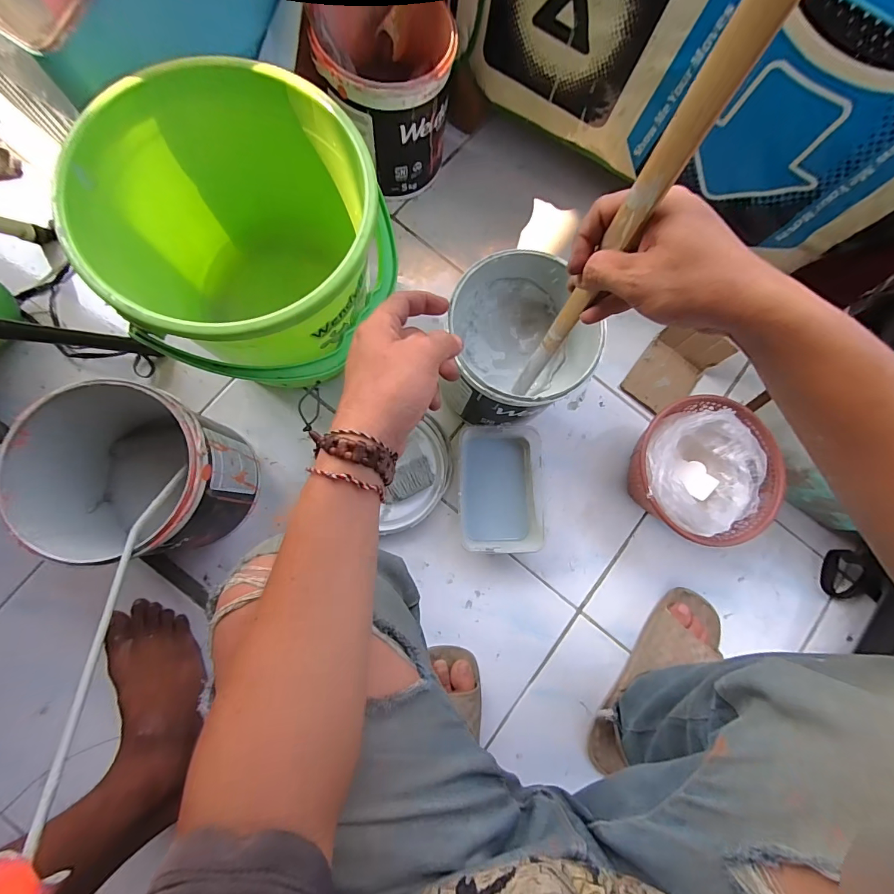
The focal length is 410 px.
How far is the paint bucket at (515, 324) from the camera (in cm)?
52.7
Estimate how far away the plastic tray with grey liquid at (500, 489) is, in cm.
57.5
